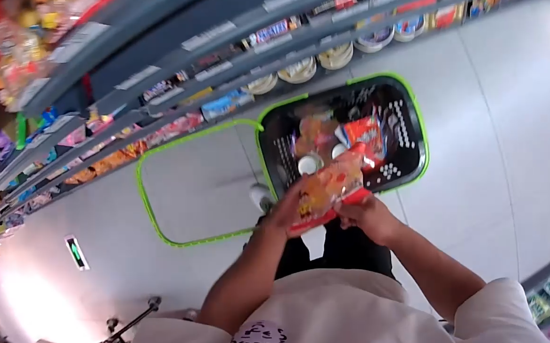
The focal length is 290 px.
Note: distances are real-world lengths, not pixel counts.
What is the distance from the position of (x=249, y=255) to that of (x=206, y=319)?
0.153m

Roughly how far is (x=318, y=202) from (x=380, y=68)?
2.608ft

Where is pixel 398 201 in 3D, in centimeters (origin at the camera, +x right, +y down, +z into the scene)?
(55.6, 14.7, 124.0)

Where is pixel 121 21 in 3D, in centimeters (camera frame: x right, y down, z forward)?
(-19.9, -18.1, 29.4)

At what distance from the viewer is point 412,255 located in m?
0.422

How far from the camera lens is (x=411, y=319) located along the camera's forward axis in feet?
0.911

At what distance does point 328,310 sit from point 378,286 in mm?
192

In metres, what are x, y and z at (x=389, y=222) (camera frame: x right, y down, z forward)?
(0.186, 0.088, 0.448)

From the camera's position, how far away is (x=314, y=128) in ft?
3.749

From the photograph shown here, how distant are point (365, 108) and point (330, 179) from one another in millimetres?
635

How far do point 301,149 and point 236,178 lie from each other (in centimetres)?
33.3

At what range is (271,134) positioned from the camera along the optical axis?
94.1 cm

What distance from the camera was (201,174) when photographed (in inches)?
47.46

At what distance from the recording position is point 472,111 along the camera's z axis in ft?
3.600

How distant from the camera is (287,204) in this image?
590mm

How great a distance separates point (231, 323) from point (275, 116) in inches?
27.68

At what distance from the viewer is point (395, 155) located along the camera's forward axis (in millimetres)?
1021

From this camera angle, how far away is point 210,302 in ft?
1.350
